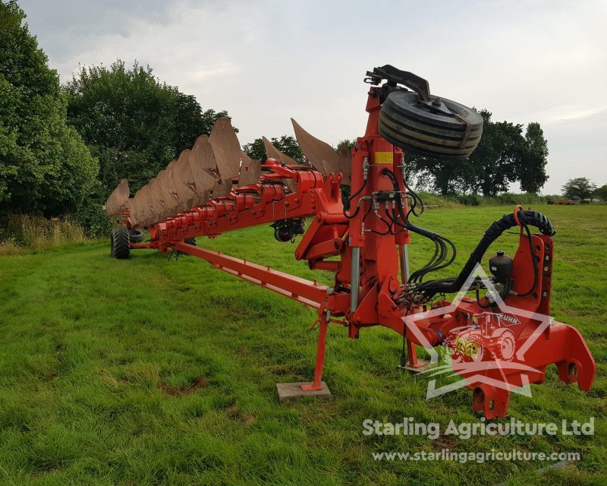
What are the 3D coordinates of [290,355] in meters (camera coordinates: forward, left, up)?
(5.23, 0.15, -1.35)

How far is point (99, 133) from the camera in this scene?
89.2ft

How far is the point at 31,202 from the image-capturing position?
717 inches

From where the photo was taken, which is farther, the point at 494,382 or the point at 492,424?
the point at 492,424

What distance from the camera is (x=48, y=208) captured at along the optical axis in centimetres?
1955

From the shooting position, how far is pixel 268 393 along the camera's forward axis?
4258mm

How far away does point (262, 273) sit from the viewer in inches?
225

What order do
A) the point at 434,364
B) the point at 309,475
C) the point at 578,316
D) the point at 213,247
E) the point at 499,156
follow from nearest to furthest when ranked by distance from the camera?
1. the point at 309,475
2. the point at 434,364
3. the point at 578,316
4. the point at 213,247
5. the point at 499,156

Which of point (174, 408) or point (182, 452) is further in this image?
point (174, 408)

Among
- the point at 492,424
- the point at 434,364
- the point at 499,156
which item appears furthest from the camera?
the point at 499,156

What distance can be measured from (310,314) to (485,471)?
4040 mm

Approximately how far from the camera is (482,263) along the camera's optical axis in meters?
10.2

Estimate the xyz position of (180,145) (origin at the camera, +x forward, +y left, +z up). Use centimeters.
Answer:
(2969, 836, 661)

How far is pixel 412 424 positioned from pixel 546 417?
1145 millimetres

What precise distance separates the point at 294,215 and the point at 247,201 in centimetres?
126

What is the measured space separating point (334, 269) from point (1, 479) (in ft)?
10.5

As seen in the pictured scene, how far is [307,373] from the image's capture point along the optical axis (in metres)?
4.70

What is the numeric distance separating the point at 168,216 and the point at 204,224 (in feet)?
9.26

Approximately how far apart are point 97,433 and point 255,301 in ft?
13.8

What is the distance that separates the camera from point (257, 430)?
140 inches

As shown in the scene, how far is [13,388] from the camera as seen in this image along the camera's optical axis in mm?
4254

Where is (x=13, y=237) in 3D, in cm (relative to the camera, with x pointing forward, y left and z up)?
(1636, 1085, 21)

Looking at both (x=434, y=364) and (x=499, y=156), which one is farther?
(x=499, y=156)
